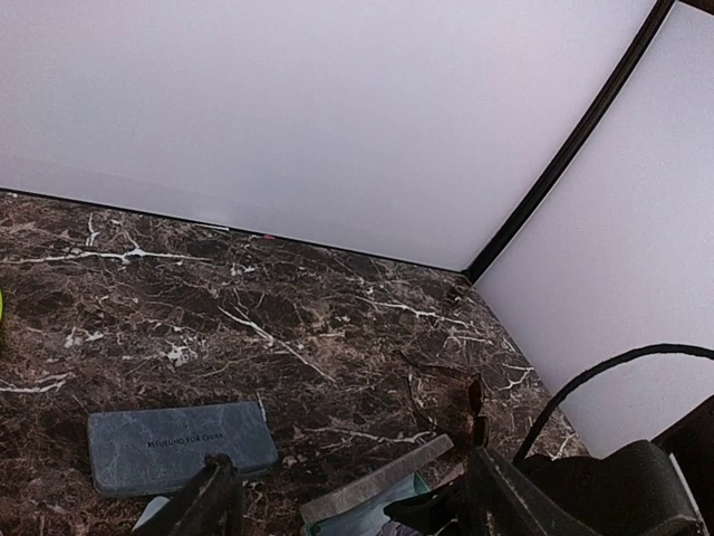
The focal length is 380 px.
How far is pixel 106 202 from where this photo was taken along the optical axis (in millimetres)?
490

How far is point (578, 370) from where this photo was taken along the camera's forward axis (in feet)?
2.389

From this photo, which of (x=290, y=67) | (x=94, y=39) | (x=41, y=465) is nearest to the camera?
(x=41, y=465)

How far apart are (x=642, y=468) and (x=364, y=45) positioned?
1.836 feet

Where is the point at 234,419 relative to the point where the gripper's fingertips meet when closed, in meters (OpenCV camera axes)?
(-0.103, 0.080, 0.222)

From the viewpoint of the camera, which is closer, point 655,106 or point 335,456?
point 335,456

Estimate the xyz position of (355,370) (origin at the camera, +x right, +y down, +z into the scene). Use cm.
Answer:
(1.0, 13.2, 49.1)

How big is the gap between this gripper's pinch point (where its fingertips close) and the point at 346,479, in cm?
31.1

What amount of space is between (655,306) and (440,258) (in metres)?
0.516

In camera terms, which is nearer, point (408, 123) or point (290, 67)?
point (290, 67)

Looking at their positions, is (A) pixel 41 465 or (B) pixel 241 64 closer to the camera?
(A) pixel 41 465

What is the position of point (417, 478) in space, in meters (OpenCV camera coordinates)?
(0.080, 0.237, 0.386)

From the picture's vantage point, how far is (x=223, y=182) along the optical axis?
0.555 metres

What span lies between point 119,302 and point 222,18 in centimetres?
36.4

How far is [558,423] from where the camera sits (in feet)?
2.061

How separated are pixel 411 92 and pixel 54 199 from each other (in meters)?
0.569

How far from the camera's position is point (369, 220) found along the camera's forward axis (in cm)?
72.7

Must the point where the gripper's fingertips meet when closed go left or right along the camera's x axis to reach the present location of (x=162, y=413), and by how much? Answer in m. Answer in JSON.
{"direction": "left", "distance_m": 0.158}

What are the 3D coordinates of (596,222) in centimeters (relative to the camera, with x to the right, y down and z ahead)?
(56.7, -10.6, 74.2)

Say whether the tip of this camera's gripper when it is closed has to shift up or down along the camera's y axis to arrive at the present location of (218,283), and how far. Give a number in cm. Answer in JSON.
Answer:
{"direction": "up", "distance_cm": 3.6}

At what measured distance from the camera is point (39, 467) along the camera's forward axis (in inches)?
8.20

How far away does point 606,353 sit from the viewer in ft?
2.235

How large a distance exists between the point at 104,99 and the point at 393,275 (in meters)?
0.584

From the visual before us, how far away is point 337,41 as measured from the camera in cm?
46.9

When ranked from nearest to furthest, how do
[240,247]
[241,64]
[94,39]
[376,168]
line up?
[94,39] → [241,64] → [240,247] → [376,168]

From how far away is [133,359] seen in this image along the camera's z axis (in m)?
0.338

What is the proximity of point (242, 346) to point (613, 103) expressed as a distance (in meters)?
0.947
